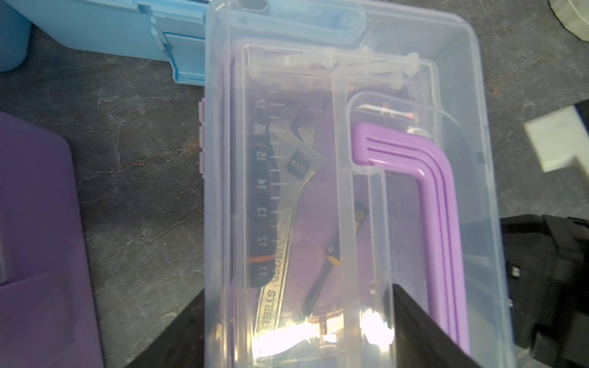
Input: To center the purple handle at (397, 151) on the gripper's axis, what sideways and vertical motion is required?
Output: 1.7 inches to the right, then 2.3 inches up
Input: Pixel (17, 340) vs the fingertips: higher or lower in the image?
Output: lower
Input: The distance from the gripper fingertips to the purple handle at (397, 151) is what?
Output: approximately 3.0 inches
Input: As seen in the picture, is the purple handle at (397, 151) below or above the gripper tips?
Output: above
